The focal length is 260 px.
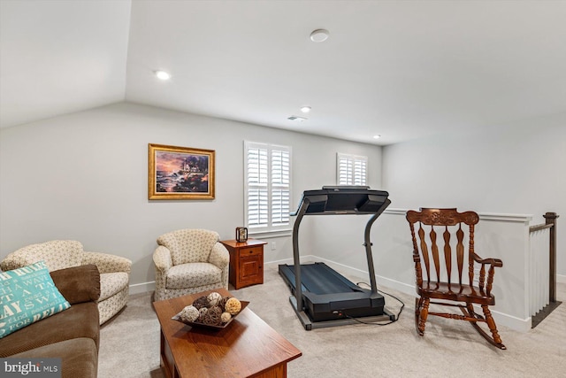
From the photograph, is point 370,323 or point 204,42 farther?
point 370,323

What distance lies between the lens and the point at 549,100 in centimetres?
344

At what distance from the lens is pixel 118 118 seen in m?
3.50

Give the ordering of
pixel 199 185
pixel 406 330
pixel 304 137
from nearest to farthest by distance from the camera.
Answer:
pixel 406 330, pixel 199 185, pixel 304 137

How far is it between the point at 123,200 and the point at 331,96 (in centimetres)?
311

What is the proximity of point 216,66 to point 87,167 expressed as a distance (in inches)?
86.2

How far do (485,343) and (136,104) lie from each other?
4.78 meters

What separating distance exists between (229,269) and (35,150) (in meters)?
2.83

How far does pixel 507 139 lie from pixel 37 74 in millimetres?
6384

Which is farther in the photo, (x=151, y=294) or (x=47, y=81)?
(x=151, y=294)

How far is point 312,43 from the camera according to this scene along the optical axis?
2.16 meters

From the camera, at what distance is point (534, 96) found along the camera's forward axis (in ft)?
10.9

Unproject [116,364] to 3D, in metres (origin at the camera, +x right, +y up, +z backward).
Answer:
(-1.31, -1.38, -2.03)

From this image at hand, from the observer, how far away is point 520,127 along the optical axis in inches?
171

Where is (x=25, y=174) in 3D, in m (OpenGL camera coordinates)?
(-2.97, 0.16, -2.97)

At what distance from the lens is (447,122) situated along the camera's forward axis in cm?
447

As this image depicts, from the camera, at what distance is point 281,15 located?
183cm

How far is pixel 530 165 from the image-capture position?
4242 mm

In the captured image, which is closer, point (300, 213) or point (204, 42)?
point (204, 42)

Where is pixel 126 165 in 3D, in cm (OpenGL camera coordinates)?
(-214, 33, -355)

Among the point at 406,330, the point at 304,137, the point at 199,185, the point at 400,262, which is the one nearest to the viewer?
the point at 406,330

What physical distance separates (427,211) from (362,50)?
1665 mm

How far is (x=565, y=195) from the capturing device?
3.88m
